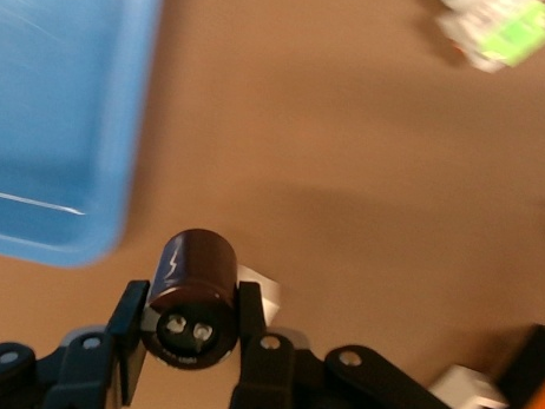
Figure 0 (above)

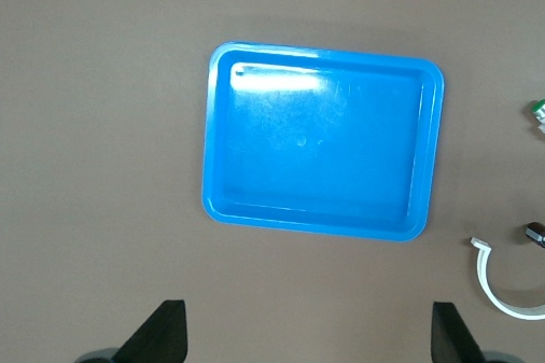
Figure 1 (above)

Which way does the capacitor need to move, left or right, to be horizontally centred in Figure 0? Right.
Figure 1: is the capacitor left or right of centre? Right.
